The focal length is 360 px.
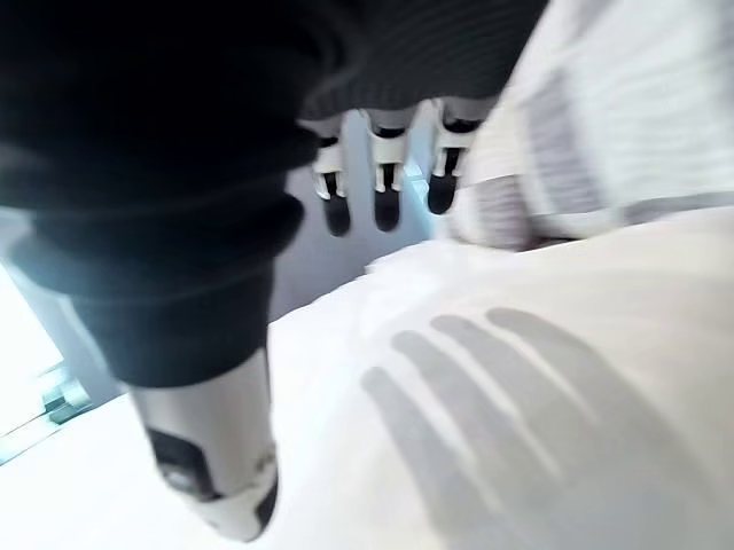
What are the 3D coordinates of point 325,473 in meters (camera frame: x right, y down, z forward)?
(-0.012, 0.086, 0.171)

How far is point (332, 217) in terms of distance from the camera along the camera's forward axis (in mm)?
190

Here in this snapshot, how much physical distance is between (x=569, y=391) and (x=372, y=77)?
14.5cm

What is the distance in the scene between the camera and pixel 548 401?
0.499 ft

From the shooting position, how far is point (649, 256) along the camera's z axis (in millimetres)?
206

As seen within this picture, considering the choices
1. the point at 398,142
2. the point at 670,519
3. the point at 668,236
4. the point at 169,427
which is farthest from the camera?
the point at 668,236

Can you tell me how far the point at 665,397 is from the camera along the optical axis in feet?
0.440

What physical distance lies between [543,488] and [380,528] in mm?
61

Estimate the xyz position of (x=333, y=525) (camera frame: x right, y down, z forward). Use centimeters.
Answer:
(-0.7, 9.4, 14.7)

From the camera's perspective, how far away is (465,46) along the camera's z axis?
68mm

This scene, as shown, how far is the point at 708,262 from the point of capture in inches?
7.12

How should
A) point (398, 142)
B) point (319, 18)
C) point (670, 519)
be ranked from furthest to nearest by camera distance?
point (398, 142)
point (670, 519)
point (319, 18)

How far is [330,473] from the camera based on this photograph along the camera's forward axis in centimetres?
17.0

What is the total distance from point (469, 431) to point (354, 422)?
0.202ft

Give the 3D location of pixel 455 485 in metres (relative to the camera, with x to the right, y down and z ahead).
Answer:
(0.041, 0.074, 0.140)

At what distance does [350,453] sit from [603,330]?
13.4cm

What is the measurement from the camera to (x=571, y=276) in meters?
0.219

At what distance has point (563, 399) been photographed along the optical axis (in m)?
0.150

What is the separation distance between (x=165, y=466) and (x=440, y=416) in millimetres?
126

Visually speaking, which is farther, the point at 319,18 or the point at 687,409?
the point at 687,409

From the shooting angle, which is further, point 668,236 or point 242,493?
point 668,236

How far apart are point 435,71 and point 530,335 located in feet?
0.504

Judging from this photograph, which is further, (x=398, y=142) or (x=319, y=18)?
(x=398, y=142)
